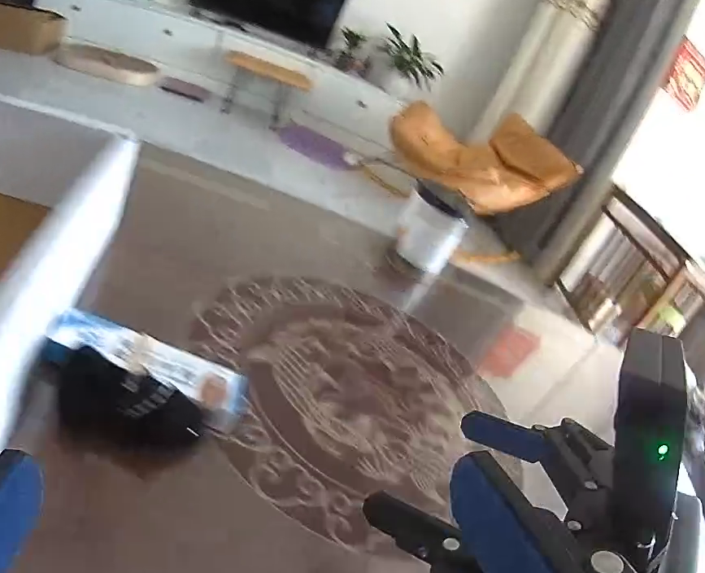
lens-to-surface at (226, 200) distance - 25.4 in
the surface at (340, 430) distance from viewpoint - 16.4 in
the surface at (165, 109) z distance from camera - 94.2 in
est. distance the surface at (306, 68) to the surface at (226, 200) - 99.7 in
camera-to-surface at (432, 244) distance - 28.1 in
the surface at (306, 68) or the surface at (219, 325) farther away - the surface at (306, 68)
depth of the surface at (653, 296) - 87.3 in
Euclidean the surface at (165, 109)–the surface at (219, 325) - 91.8 in
